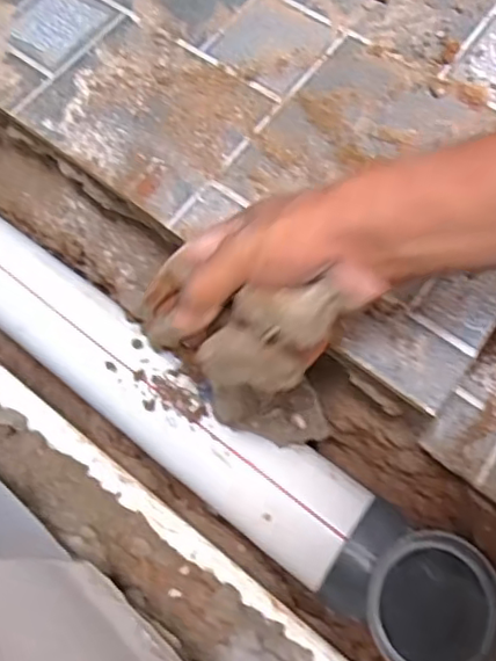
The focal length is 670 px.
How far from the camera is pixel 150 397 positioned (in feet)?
2.015

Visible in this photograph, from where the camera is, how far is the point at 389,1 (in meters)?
0.585

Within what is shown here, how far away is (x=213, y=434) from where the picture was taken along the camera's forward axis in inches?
23.28

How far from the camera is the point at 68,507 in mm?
550

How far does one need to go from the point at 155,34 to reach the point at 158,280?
1.030 feet

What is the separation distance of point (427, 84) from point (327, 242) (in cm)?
27.8

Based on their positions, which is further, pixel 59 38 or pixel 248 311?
pixel 59 38

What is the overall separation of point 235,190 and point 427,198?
240 millimetres

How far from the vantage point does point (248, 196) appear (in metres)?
0.545

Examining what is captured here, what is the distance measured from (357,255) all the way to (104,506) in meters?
0.321

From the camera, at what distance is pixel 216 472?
0.591m

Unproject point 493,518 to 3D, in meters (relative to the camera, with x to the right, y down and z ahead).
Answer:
(0.194, 0.145, 0.549)

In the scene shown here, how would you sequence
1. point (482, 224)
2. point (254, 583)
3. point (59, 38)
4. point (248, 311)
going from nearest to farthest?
point (482, 224), point (248, 311), point (254, 583), point (59, 38)

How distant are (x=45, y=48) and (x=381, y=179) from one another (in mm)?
440

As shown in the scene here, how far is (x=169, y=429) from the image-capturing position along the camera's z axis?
608mm

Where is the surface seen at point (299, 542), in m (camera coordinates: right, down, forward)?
(0.042, 0.161, 0.564)

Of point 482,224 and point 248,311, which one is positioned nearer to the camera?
point 482,224

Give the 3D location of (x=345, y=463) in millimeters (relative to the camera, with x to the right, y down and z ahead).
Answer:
(88, 113, 615)

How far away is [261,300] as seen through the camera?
1.246 ft

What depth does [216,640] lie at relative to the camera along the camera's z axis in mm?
517

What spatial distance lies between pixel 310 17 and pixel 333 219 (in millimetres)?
338

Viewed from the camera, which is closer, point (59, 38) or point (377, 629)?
point (377, 629)

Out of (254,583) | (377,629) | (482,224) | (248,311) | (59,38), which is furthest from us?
(59,38)
